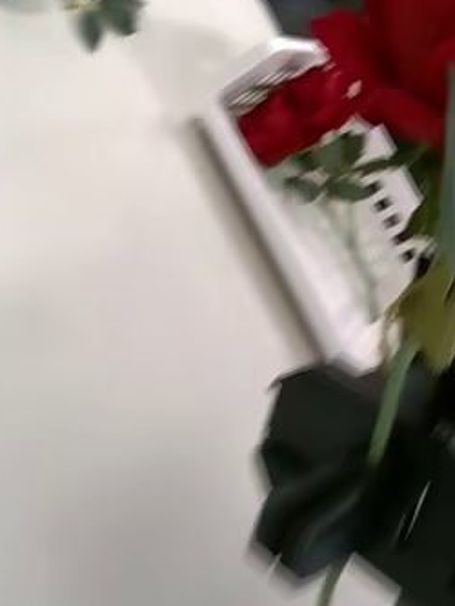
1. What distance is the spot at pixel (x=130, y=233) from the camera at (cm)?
56.9 centimetres
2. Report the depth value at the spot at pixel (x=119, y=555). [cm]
44.1 centimetres
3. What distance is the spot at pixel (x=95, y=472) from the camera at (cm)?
44.9 centimetres
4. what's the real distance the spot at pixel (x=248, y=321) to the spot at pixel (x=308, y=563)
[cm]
41.1 centimetres
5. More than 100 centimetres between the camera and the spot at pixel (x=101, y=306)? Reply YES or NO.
NO
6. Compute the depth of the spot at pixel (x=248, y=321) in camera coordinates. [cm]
66.5 centimetres
